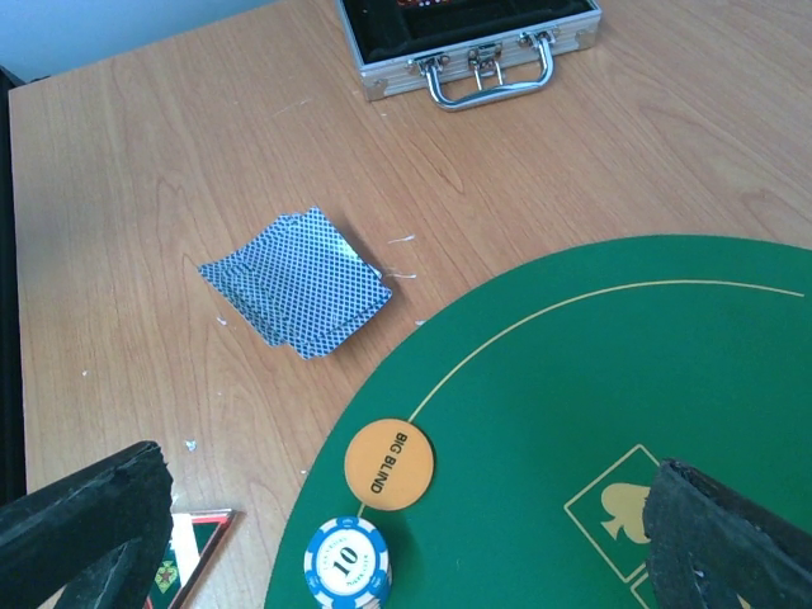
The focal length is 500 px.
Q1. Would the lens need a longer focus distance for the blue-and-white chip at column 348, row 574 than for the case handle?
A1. no

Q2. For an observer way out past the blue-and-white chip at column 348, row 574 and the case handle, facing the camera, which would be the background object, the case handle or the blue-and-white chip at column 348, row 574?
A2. the blue-and-white chip

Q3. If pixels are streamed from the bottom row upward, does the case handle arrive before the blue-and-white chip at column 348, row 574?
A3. no

